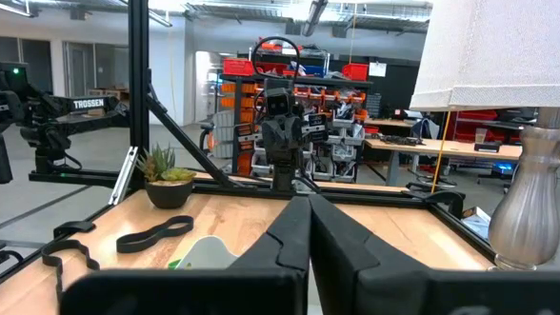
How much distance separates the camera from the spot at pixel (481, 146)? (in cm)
243.3

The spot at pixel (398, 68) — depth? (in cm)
396.1

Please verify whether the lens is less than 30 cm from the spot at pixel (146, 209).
No

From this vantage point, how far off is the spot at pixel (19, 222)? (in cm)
227.3

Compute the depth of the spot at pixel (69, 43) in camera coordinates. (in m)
4.855

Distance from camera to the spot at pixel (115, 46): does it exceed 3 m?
Yes

